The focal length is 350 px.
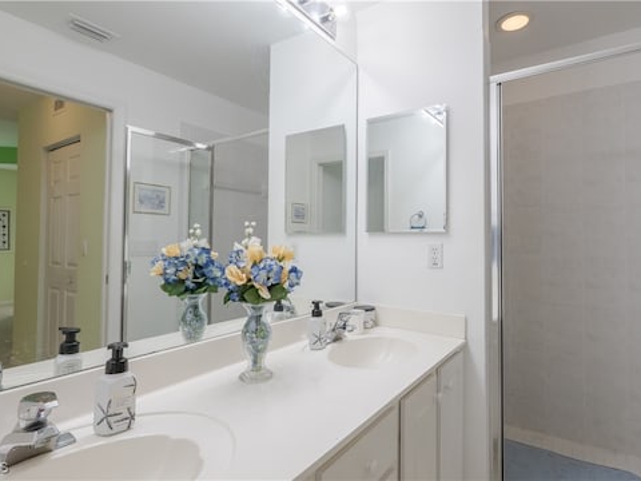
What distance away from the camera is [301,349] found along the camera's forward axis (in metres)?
1.32

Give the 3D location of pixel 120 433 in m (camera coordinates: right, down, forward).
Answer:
(-0.39, 0.38, 0.74)

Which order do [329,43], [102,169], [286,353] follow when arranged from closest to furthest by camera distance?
[102,169]
[286,353]
[329,43]

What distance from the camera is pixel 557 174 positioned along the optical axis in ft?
6.19

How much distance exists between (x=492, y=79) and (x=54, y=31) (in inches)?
56.0

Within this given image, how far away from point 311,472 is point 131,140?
897mm

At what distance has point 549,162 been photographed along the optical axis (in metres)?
1.91

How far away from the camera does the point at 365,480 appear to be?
0.76 m

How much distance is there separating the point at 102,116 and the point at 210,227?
1.28ft

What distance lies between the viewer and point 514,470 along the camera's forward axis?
1737mm

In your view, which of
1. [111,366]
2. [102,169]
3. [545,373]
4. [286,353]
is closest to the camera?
[111,366]

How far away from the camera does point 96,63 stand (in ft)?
2.95

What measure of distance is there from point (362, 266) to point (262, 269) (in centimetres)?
79

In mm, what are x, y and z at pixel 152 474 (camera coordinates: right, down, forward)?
(-318, 453, 712)

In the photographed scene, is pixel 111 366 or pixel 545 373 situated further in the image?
pixel 545 373

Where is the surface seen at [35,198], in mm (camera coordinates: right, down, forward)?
(-601, -90, 815)

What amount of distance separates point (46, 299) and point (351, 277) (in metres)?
1.13

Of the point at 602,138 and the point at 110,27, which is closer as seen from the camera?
the point at 110,27

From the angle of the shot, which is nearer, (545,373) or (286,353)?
(286,353)

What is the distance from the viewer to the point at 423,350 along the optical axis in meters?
1.25

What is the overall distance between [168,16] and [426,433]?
148cm

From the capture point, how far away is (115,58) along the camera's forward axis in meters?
0.93

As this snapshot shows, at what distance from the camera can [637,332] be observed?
1.64 m
